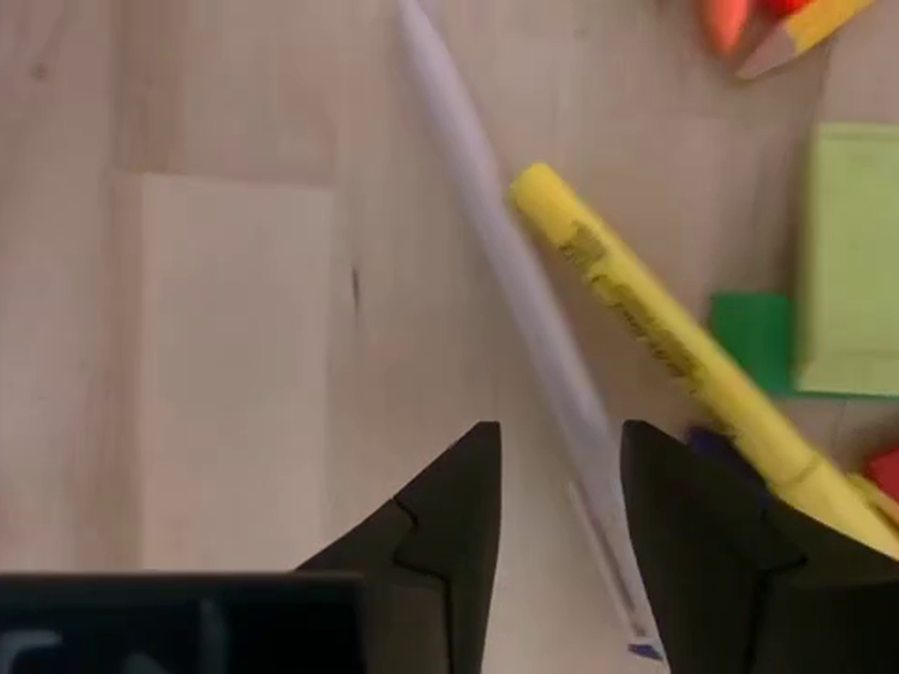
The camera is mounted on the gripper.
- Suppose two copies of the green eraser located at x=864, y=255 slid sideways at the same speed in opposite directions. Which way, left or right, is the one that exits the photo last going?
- left
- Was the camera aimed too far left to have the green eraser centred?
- yes
